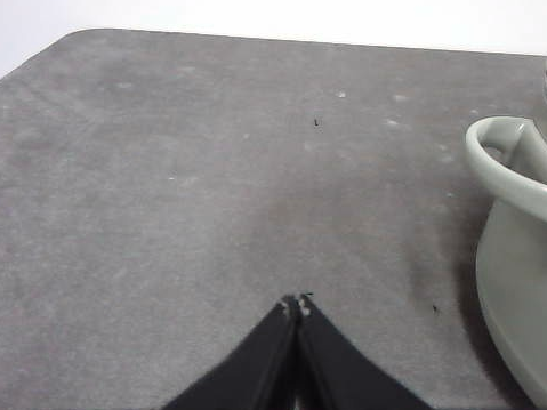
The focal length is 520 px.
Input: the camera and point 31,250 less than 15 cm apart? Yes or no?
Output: no
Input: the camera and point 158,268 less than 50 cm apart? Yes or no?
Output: yes
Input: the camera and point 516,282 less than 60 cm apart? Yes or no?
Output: yes
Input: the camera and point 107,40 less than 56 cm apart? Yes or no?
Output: no
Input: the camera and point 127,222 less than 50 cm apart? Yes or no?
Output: yes
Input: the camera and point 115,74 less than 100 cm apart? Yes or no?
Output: yes
